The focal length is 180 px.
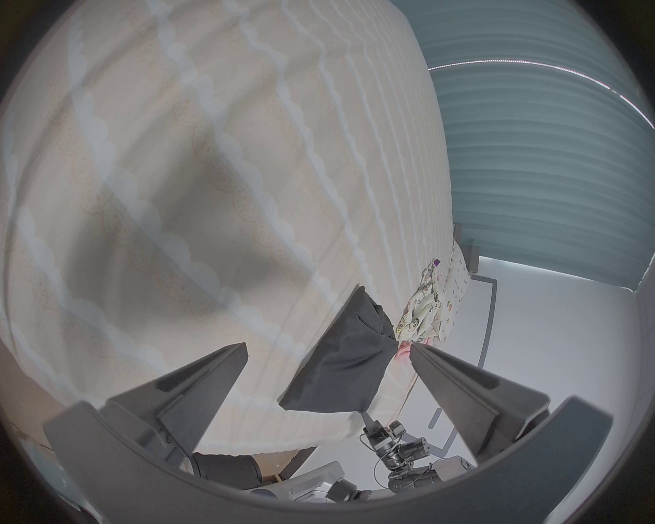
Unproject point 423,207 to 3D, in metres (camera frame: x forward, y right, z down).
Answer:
(0.480, 0.292, -0.167)

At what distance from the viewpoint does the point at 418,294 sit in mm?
534

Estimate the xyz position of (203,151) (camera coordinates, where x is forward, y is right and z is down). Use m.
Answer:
(0.092, -0.084, -0.075)

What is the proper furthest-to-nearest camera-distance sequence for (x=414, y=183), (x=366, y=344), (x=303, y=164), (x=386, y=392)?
(x=386, y=392)
(x=414, y=183)
(x=366, y=344)
(x=303, y=164)

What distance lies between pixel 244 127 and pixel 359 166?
6.21 inches

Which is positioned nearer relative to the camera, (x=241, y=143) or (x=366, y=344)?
(x=241, y=143)

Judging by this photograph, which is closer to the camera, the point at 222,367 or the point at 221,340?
the point at 222,367

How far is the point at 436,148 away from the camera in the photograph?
570mm

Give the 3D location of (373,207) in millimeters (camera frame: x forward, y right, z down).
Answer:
(262, 72, -84)

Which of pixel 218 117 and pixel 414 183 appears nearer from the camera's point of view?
pixel 218 117

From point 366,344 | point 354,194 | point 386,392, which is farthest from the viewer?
point 386,392

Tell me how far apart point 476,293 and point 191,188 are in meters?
1.84

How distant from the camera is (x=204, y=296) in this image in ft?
0.37

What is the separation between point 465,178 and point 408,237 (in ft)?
4.35

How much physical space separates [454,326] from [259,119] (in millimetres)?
1630

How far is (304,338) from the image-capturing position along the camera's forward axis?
19.8 centimetres

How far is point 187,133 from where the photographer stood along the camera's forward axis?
81 mm

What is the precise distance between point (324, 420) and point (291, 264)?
32.9 cm

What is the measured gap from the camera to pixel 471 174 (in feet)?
3.48

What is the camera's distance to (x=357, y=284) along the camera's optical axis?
265 millimetres

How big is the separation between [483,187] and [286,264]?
1700mm

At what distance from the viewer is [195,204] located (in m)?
0.10

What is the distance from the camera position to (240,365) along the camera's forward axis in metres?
0.08
